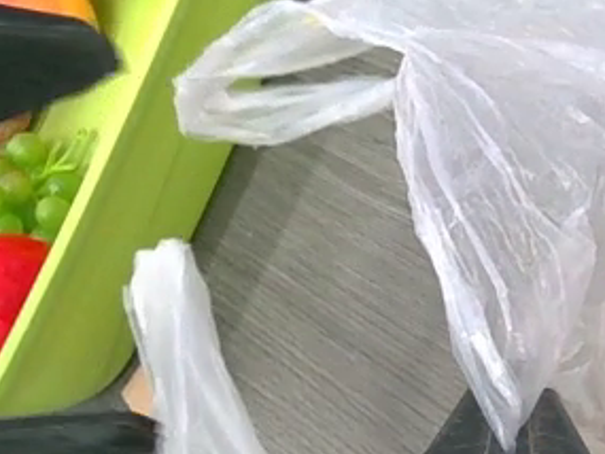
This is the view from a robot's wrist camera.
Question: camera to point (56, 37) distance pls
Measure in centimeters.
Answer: About 20.2 centimeters from the camera.

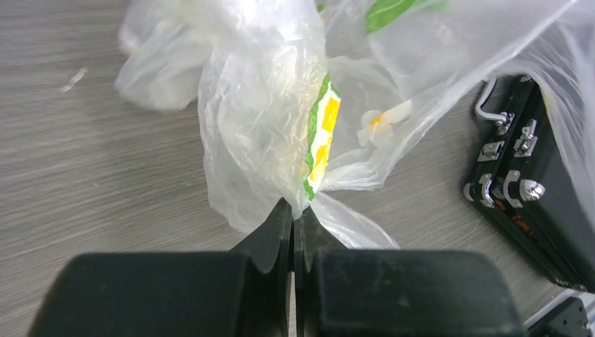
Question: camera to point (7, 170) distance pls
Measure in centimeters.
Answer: About 20.4 centimeters from the camera.

